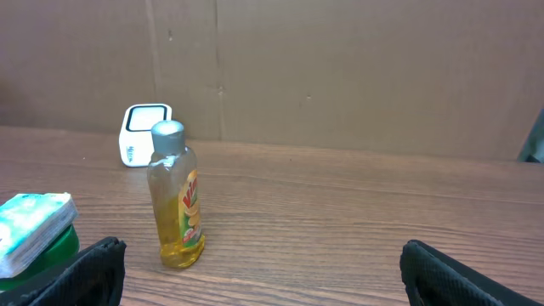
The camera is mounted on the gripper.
less depth (point 388,291 vs point 526,87): point 388,291
farther from viewpoint point 329,206 vs point 309,99: point 309,99
Euclidean distance point 511,215 to point 526,87: 27 centimeters
